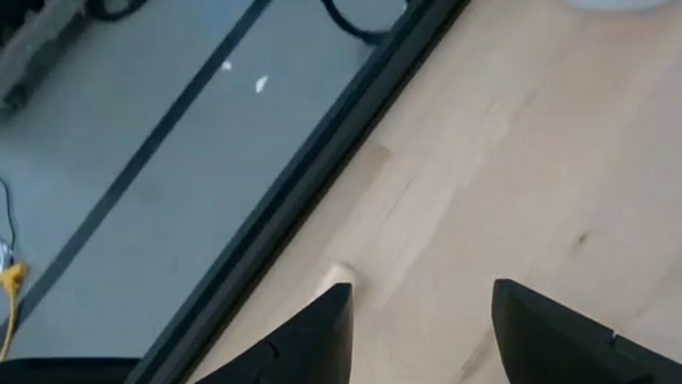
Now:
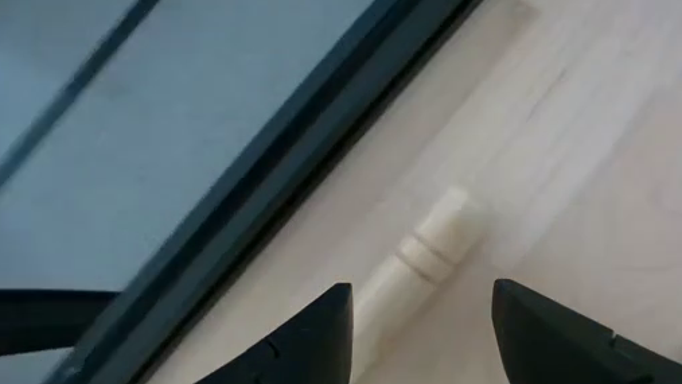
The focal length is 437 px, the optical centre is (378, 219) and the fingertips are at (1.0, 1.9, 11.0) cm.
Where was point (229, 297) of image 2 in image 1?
[215, 347]
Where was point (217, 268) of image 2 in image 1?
[206, 329]
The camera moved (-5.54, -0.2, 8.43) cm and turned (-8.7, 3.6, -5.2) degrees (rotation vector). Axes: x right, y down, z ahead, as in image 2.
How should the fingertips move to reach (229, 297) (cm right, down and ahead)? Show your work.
Same point in image 1: (215, 347)
Lens distortion: small
With the camera's turn undone = (215, 347) rotated by (8.7, -3.6, 5.2) degrees = (180, 264)
Shift in x = 180 - 229 = -49 px
Pixels from centre = 180 - 378 = -198 px
Depth = (focal length * move right - pixels from centre * move ahead) / shift = (437 * (-5.54) - (-198) * 8.43) / (-49) = (-2420.98 - (-1669.14)) / (-49) = -751.84 / (-49) = 15.3 cm
Right of the camera = (x - centre x) * depth / focal length = (229 - 378) * 15.3 / 437 = -5.2 cm
Down from the camera = (y - centre y) * depth / focal length = (297 - 219) * 15.3 / 437 = 2.7 cm
From the fingertips = (right, down, depth) - fingertips = (-5.2, 2.7, 15.3) - (1.0, 1.9, 11.0) = (-6.2, 0.8, 4.3) cm
If I closed now, would that point be between the fingertips? no
